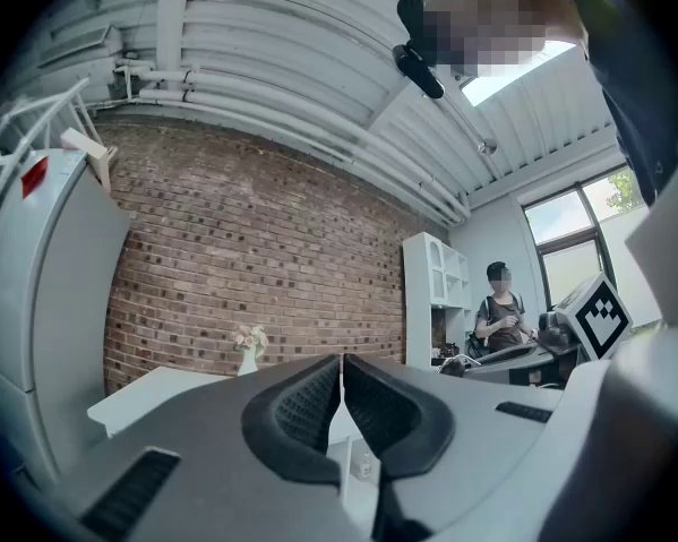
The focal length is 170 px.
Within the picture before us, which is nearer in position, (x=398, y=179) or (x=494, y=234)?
(x=398, y=179)

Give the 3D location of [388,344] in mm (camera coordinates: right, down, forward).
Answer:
(441, 656, 1419)

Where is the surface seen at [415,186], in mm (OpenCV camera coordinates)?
(890, -990, 1772)

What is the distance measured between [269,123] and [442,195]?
2.018m

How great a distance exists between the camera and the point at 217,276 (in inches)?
35.58

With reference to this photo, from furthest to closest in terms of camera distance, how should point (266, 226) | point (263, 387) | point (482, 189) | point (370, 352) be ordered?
point (482, 189)
point (370, 352)
point (266, 226)
point (263, 387)

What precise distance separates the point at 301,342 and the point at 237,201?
3.474ft

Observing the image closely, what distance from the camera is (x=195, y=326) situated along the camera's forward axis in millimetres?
777

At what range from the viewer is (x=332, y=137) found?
129.2cm

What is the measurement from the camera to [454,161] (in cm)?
179.9

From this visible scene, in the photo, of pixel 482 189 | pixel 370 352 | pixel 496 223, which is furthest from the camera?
pixel 482 189

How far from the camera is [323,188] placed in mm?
1468

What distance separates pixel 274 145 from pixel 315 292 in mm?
1377

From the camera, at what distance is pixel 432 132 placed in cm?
148.7

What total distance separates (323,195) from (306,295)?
2.945 feet

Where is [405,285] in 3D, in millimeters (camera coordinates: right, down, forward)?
(654, 144, 1609)

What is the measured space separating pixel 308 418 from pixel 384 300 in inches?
59.66

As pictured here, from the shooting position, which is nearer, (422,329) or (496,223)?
(422,329)

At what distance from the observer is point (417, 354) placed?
1321 mm

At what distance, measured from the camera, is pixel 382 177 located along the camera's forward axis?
1695 mm

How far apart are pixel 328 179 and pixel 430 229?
1.660 metres

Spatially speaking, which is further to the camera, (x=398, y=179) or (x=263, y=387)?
(x=398, y=179)

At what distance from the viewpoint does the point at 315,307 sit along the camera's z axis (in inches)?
46.20
